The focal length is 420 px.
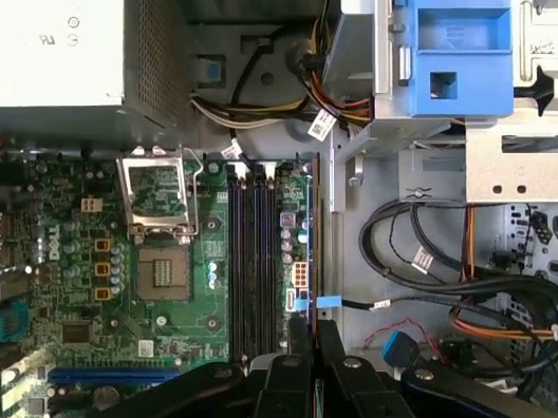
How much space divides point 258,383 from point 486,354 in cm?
26.8

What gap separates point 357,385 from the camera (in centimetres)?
10.2

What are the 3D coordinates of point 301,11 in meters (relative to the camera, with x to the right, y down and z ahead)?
(0.016, -0.142, 0.296)

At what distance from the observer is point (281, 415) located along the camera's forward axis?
0.281ft

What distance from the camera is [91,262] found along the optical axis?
0.319m

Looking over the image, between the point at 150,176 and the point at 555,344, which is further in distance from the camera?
the point at 150,176

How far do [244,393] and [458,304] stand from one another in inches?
8.80

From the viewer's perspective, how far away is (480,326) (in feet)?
0.892

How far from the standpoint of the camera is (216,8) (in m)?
0.298

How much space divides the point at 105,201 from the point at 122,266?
0.051 m

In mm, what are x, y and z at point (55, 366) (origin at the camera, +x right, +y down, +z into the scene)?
(-172, 121, 322)

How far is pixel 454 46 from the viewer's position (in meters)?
0.165

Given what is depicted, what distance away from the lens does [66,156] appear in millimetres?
322

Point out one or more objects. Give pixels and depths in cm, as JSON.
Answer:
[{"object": "processor socket", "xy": [159, 263], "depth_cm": 31.7}, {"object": "ram", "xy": [314, 251], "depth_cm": 31.3}]

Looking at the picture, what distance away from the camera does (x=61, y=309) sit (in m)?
0.321

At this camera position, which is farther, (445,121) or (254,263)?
(254,263)

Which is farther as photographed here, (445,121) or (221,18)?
(221,18)

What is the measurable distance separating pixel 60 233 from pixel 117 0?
0.676ft
